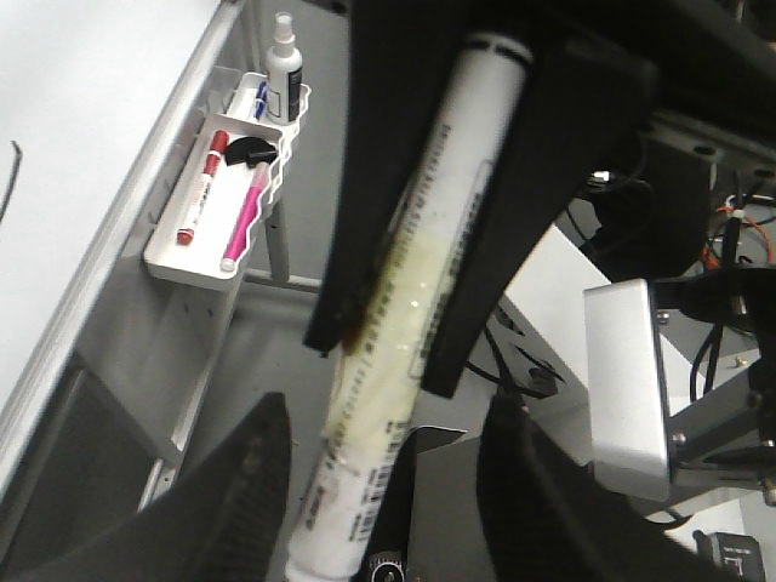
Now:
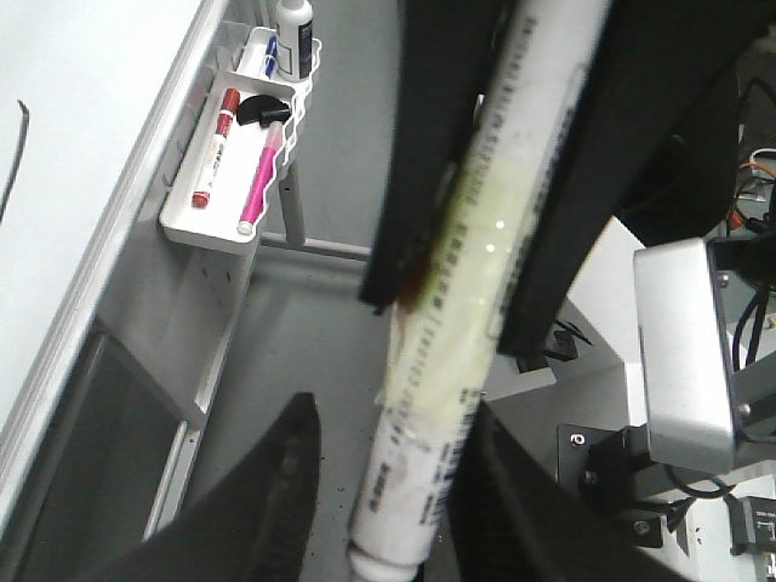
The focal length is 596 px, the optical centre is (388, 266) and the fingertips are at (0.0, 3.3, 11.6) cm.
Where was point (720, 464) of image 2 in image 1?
[658, 491]
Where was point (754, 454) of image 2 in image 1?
[693, 480]
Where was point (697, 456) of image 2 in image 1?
[637, 483]
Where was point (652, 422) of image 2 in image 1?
[596, 450]
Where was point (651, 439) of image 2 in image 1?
[596, 467]
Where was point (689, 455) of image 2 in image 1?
[630, 482]
